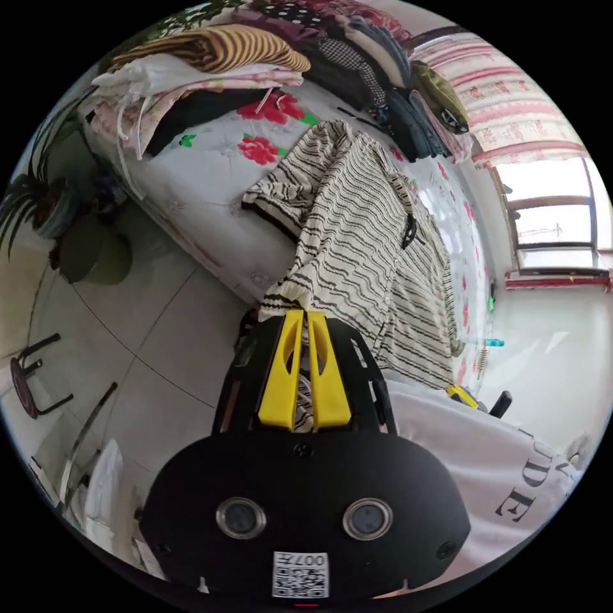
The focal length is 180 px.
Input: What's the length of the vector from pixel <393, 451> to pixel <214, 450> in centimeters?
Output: It comes to 5.9 cm.
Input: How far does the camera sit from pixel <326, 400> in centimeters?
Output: Pixel <326, 400> sits about 6.7 cm away.
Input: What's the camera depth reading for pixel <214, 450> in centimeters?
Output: The depth is 4.3 cm.
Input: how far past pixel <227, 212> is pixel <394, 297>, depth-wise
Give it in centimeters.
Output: 18.4 cm more distance.
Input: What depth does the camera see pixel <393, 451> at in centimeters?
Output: Looks like 4.4 cm.
